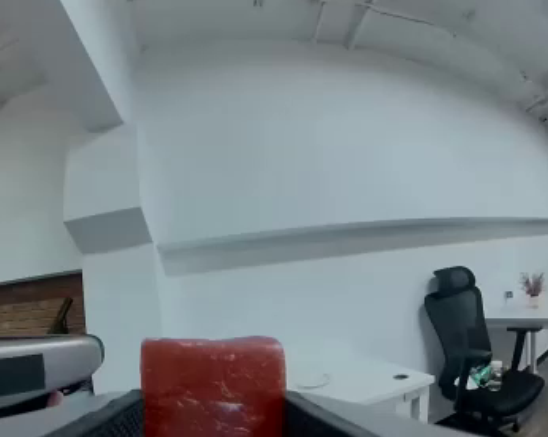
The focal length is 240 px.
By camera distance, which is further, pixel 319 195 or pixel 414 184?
pixel 414 184

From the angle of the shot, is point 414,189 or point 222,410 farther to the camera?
point 414,189

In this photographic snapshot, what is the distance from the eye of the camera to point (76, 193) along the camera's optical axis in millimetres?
745

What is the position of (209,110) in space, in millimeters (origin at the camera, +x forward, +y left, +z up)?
(1185, 305, 563)

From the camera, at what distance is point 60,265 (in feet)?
2.528

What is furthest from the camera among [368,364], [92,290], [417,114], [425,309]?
[417,114]

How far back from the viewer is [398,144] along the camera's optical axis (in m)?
1.409

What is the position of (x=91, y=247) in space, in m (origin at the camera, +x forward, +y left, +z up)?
(0.795, 0.738, -0.090)

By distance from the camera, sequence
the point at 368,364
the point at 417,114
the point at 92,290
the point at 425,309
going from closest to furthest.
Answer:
the point at 92,290
the point at 368,364
the point at 425,309
the point at 417,114

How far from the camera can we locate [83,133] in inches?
33.03

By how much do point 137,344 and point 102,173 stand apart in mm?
696

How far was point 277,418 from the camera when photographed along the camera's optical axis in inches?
3.19

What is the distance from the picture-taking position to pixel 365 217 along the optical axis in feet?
3.844

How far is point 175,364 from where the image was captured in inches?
3.21

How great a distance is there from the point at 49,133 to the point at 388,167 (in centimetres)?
182.0

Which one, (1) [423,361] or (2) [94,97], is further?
(1) [423,361]

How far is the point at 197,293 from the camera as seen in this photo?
0.997 meters

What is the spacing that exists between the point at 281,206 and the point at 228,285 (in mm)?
428

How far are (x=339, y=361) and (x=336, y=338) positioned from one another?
0.118m

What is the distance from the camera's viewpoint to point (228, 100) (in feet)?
4.044

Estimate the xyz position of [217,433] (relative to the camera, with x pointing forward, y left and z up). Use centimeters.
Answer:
(7.3, 2.0, -9.0)

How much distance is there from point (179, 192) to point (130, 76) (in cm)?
79.8

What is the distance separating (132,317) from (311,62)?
1.755m
